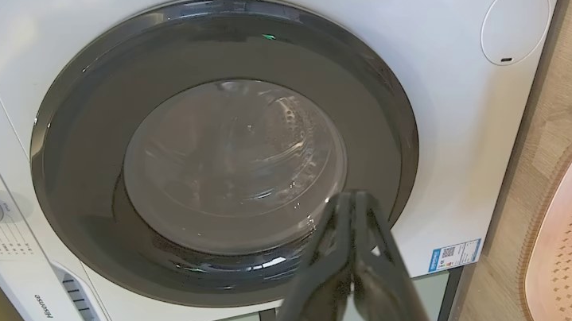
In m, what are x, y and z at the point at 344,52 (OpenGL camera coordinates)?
(0.066, 0.126, -0.446)

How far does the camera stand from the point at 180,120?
52.3cm

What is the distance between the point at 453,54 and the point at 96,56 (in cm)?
42.8

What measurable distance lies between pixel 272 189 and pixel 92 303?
1.083 ft

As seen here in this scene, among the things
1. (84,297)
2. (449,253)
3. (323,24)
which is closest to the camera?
(323,24)

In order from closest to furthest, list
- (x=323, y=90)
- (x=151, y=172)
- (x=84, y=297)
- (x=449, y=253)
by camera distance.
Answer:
(x=323, y=90) → (x=151, y=172) → (x=84, y=297) → (x=449, y=253)

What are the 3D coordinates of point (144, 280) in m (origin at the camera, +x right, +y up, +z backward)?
(-0.198, -0.171, -0.603)

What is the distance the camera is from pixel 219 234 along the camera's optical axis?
0.63 meters

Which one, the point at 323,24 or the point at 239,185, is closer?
the point at 323,24

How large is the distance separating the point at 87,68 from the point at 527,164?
0.65 meters

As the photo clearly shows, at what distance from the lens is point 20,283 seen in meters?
0.62

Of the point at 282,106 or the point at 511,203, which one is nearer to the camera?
the point at 282,106

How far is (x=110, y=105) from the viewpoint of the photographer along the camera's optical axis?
0.47 meters

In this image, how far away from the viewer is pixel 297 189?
61.9cm

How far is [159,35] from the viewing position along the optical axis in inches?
16.59

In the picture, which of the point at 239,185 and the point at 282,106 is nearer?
the point at 282,106

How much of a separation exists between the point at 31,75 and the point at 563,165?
58.4 centimetres

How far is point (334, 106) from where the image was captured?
50.7cm

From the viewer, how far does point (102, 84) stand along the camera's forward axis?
1.487 ft

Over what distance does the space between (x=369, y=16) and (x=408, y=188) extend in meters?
0.27

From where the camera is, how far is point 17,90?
1.556 feet

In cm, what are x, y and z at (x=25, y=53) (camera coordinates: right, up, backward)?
(-27.6, 11.5, -45.4)

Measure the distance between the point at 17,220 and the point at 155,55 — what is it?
12.19 inches
